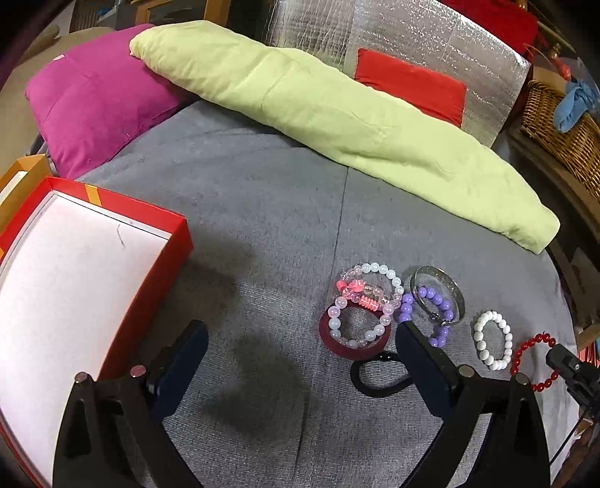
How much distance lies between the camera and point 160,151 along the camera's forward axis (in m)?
0.23

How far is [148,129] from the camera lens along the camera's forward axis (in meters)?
0.26

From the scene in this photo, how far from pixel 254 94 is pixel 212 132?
85 millimetres

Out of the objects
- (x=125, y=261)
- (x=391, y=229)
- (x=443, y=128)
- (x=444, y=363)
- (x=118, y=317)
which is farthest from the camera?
(x=443, y=128)

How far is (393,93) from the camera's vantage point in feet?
1.84

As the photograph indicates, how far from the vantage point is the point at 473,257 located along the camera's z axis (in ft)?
0.75

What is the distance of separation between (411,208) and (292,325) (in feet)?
0.69

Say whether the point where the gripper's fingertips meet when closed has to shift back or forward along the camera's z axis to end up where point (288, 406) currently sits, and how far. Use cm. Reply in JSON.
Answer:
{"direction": "back", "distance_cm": 2.1}

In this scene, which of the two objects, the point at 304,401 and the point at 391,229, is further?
the point at 391,229

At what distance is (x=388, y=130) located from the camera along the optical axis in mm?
249

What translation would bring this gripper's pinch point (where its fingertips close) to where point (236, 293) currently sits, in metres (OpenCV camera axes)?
(-0.042, -0.011, 0.017)

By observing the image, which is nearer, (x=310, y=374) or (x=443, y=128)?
(x=310, y=374)

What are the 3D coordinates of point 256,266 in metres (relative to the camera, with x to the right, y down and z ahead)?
(-0.031, 0.007, 0.165)

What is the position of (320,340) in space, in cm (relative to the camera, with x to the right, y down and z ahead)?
(1.3, 5.3, 14.0)

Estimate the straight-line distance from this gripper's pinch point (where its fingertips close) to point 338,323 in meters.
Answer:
0.03

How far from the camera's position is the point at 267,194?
21.6 cm

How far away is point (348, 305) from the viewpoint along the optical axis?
159 mm

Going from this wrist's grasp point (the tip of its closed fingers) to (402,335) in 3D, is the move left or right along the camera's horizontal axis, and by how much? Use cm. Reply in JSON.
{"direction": "right", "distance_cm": 5.1}

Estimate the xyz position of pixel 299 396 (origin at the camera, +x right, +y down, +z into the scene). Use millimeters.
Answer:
(0, 79, 114)

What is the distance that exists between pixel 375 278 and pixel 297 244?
0.07 meters

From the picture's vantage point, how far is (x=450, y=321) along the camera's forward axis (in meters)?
0.16

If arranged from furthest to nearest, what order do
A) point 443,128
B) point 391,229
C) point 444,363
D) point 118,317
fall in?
point 443,128, point 391,229, point 118,317, point 444,363

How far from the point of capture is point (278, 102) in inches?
9.28

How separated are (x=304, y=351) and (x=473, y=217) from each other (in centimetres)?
33.1

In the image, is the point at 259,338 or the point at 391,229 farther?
the point at 391,229

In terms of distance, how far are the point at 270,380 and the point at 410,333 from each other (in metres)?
0.08

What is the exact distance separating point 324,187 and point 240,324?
17.0 centimetres
